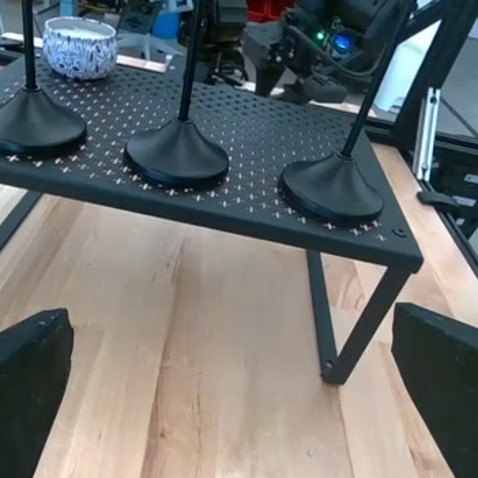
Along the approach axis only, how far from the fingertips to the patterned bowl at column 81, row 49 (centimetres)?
29.2
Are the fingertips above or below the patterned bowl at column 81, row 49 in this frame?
below
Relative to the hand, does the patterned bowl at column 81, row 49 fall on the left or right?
left
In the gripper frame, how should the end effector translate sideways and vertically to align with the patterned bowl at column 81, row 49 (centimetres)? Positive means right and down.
(-10.5, -8.6)
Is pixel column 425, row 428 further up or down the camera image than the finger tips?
down
